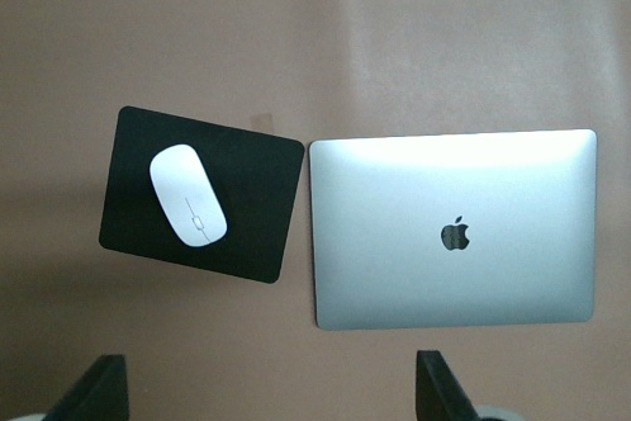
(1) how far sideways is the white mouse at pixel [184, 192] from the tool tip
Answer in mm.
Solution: 117 millimeters to the left
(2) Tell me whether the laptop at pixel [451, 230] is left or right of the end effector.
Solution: Right
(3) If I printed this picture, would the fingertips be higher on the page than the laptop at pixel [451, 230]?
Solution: No
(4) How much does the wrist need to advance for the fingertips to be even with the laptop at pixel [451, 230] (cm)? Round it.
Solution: About 36 centimeters
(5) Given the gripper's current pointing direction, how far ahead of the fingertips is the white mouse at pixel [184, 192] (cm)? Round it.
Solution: About 35 centimeters
